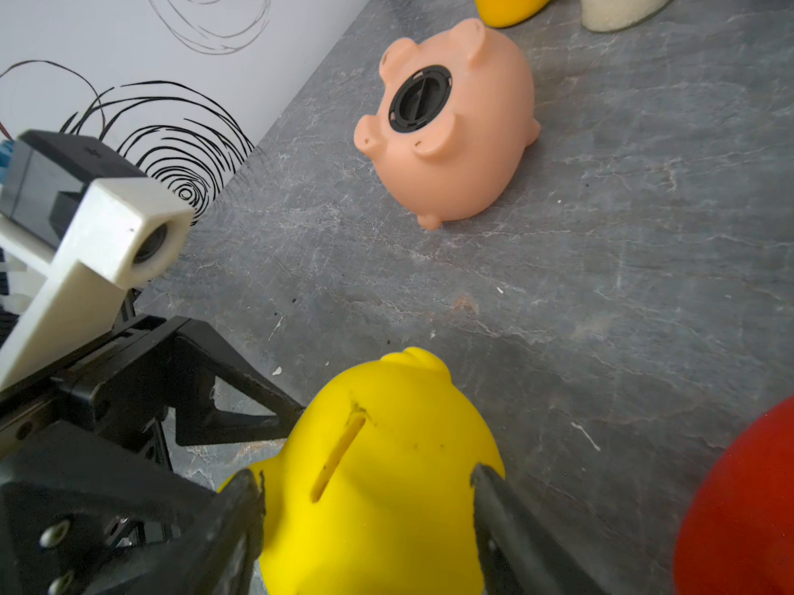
Input: Would going 0.26 m forward leave the gripper's fingertips short of the pink piggy bank?
a. No b. Yes
Output: a.
Input: Hey, can you tell whether the pink piggy bank is left or right of the gripper in this picture?
a. left b. right
Output: b.
Input: As seen in this image, should the gripper go down or up to get clear of the pink piggy bank?
a. down b. up
Output: a.
Input: Determine whether the gripper lies to the right or left of the black plug in image coordinates.
a. left b. right
Output: a.
